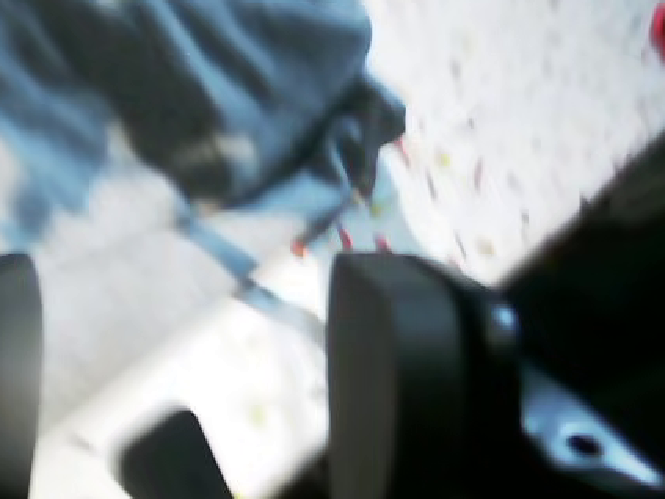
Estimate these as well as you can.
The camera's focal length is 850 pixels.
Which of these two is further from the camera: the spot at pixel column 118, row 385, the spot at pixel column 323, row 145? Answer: the spot at pixel column 323, row 145
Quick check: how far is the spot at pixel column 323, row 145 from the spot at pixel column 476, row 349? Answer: approximately 17 centimetres
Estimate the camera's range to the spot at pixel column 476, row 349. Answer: approximately 9 centimetres
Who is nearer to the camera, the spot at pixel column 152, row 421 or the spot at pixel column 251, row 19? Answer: the spot at pixel column 152, row 421
